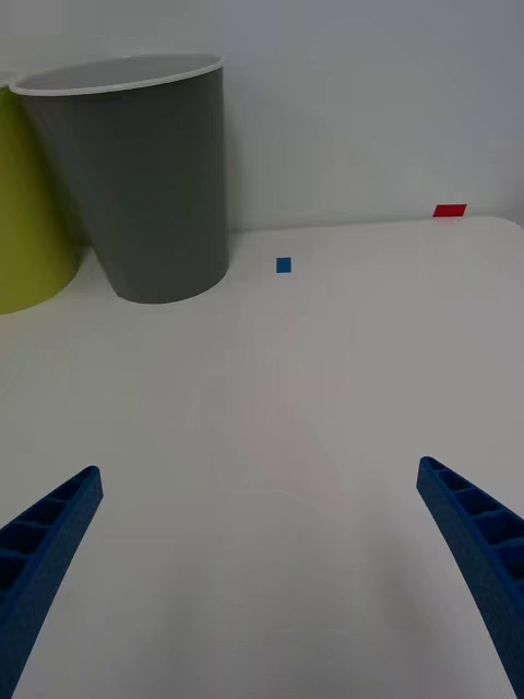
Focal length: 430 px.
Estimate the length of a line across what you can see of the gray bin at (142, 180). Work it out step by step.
True size ≈ 27.6 cm
Opposite edges: (116, 58), (124, 298)
Size in pixels = √((124 - 116)² + (298 - 58)²) = 240 px
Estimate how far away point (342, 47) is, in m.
0.48
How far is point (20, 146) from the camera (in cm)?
43.5
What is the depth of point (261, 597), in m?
0.26
